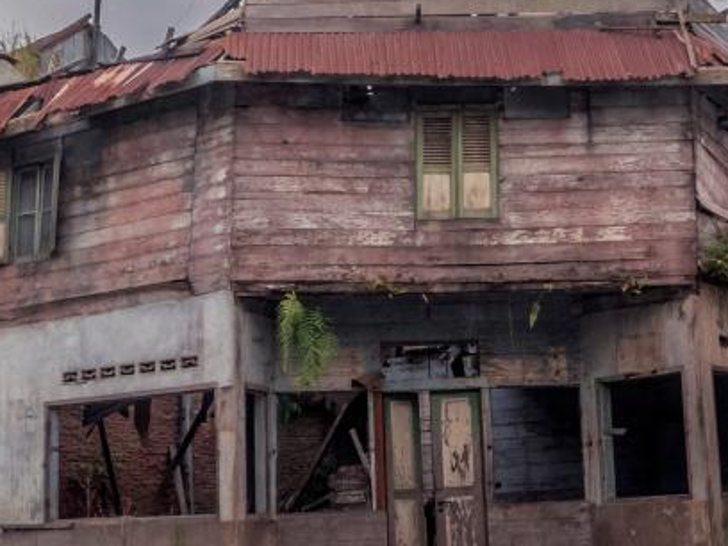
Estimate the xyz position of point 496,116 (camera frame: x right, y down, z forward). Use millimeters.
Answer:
(1505, -1765, 16885)

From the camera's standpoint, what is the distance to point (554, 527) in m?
16.9

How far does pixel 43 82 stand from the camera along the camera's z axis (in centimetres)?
1883

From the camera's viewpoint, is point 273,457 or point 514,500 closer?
point 273,457

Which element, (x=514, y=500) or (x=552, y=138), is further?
(x=514, y=500)

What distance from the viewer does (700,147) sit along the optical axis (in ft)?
55.9

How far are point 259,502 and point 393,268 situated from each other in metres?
2.88

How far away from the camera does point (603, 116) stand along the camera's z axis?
16.9 metres

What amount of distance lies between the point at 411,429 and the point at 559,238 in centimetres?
268

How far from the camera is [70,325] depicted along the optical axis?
17711 millimetres

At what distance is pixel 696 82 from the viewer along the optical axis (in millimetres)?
16429

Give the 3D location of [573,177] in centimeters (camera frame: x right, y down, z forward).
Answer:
(236, -107, 1681)

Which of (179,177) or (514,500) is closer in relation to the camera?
(179,177)

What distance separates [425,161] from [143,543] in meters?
5.15

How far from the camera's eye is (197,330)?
54.0 ft

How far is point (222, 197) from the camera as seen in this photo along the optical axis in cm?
1651

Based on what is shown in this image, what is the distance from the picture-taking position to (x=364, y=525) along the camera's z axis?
1637 cm

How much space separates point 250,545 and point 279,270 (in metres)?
2.89

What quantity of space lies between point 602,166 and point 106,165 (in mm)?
5781

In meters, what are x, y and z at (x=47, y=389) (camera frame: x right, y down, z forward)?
(-3.68, 1.35, 17.81)

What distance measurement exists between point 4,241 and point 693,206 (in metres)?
8.20
